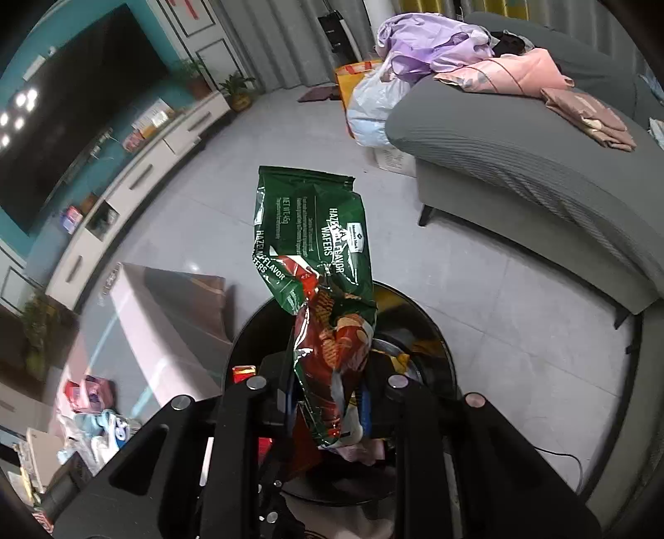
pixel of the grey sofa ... (518,165)
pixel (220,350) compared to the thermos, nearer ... not in frame
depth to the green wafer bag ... 112mm
